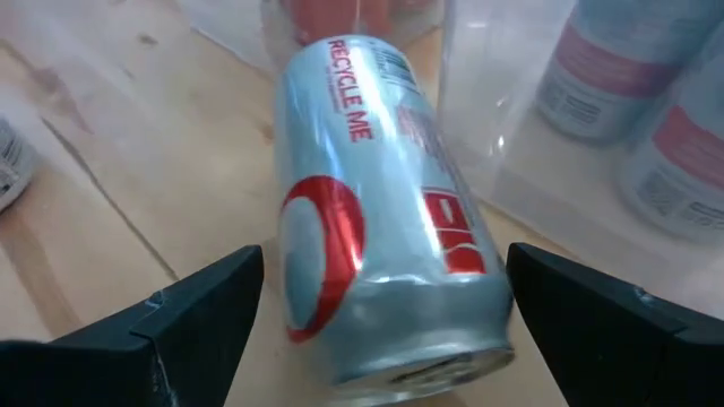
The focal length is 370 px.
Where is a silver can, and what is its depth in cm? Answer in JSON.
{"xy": [379, 204], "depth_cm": 9.0}
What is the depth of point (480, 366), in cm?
9.2
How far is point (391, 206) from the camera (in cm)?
8.9
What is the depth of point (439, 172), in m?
0.100
